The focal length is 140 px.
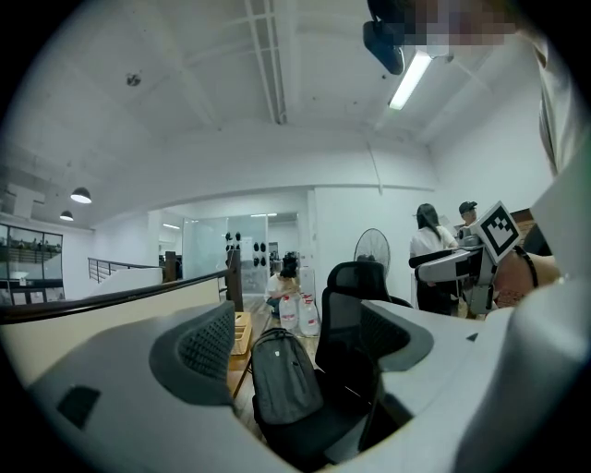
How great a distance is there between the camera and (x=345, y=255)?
185.6 centimetres

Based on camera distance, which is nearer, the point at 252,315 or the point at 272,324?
the point at 252,315

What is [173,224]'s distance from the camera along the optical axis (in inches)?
140.23

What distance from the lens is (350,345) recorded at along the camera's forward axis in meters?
0.54

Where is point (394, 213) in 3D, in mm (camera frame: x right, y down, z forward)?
(1524, -327, 1909)

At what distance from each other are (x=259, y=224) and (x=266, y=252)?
827 millimetres

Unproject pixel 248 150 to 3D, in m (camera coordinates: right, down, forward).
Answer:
(-0.788, -1.387, 2.011)

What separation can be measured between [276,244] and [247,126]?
18.148ft

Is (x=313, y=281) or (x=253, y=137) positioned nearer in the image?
(x=253, y=137)

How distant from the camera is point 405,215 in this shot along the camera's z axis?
1.91 metres

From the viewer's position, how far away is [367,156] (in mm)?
1970

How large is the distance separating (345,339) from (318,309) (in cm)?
168.0

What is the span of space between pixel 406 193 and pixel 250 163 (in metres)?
2.60

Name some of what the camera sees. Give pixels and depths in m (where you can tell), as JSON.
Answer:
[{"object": "backpack", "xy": [284, 375]}, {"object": "chair", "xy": [355, 300], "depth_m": 0.597}]

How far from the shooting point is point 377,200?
1.93 m

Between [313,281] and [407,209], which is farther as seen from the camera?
[313,281]

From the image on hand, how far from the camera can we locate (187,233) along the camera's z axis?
3.74m

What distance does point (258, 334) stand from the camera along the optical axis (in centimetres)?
72.9
